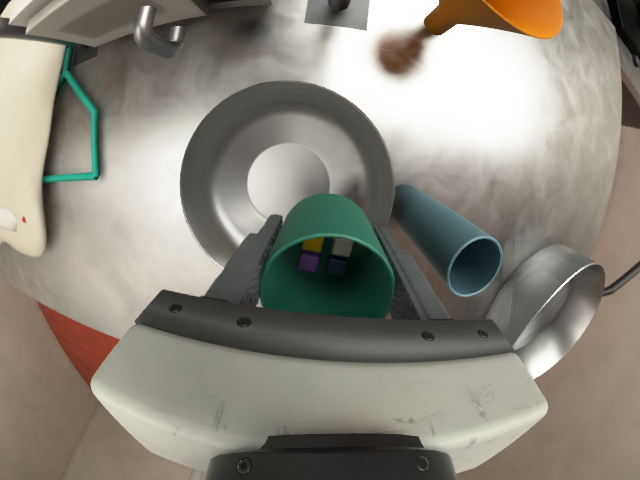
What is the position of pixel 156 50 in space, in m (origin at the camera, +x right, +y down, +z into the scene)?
(-0.130, -0.151, 0.126)

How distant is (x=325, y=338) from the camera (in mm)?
68

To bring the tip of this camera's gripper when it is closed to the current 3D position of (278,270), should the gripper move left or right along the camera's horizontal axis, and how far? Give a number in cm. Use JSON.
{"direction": "left", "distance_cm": 3.6}

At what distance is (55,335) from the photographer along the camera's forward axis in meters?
1.716

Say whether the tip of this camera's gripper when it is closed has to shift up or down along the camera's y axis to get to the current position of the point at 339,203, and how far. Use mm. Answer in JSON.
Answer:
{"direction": "up", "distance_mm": 20}

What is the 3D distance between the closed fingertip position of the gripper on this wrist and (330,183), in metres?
0.071

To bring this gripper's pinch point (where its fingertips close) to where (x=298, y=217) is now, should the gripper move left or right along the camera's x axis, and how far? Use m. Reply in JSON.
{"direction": "left", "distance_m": 0.019}

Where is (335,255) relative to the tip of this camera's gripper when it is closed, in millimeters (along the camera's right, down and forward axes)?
(7, 18, 2)

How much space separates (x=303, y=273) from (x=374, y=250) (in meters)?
0.105

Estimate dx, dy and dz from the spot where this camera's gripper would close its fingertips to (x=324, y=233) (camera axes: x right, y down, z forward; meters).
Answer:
(-0.004, 0.002, -0.090)

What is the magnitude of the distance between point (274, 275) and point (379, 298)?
0.071m

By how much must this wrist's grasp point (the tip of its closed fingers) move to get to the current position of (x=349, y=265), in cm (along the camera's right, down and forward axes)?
(2.0, 2.8, 1.0)

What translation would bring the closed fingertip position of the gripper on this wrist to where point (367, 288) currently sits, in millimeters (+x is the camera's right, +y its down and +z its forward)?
(28, 40, -33)

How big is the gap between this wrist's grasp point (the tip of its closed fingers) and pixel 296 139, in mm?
103

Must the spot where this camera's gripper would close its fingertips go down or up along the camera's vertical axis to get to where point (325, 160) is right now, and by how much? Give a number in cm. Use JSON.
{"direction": "up", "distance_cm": 7.6}

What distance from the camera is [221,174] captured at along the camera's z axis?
9.44 inches

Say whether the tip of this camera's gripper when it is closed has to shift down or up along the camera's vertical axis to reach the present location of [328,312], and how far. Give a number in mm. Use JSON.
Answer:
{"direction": "down", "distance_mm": 58}

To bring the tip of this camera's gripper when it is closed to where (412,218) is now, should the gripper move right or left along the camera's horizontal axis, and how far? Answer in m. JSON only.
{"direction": "right", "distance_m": 0.070}

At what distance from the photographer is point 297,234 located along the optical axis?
4.93 inches

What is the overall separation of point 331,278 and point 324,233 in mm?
106
